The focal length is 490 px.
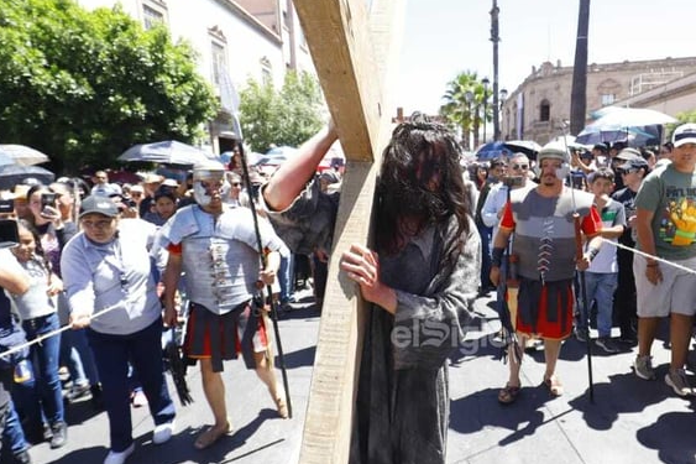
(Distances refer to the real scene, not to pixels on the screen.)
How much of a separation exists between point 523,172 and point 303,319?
3.54m

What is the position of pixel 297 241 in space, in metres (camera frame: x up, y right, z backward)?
(-0.04, -0.17, -1.68)

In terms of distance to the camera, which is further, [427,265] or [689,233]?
[689,233]

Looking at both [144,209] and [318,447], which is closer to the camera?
[318,447]

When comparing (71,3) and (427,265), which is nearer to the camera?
(427,265)

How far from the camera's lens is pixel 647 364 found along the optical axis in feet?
13.7

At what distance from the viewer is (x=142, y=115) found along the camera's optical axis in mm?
13188

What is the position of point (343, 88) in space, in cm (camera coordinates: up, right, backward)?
(32, -1, -110)

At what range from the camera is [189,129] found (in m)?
14.9

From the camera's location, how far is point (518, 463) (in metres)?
3.05

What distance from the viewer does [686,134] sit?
3899 millimetres

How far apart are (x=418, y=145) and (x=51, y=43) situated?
1355 cm

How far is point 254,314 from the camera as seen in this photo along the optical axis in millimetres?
3717

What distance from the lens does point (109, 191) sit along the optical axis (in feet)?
21.3

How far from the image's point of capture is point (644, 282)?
4142mm

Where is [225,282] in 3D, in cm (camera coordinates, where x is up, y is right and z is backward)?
(-37, -87, -358)

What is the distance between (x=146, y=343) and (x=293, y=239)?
2483 mm

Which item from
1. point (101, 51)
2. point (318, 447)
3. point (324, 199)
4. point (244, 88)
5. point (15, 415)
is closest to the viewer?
point (318, 447)

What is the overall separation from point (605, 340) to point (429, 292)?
439cm

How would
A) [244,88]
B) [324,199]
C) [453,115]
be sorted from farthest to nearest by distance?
[453,115], [244,88], [324,199]

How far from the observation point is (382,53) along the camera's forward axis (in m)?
1.31

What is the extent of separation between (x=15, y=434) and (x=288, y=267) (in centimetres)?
459

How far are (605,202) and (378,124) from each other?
4372 mm
